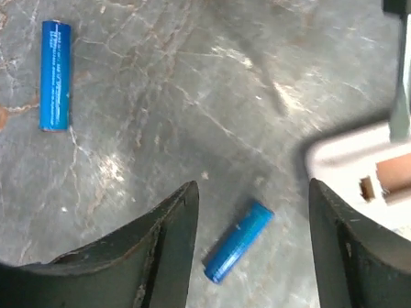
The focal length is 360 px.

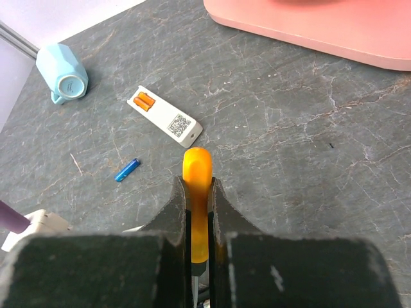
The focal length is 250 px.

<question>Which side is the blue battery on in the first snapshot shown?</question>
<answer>Left.</answer>
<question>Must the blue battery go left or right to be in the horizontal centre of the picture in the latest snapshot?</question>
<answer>Right.</answer>
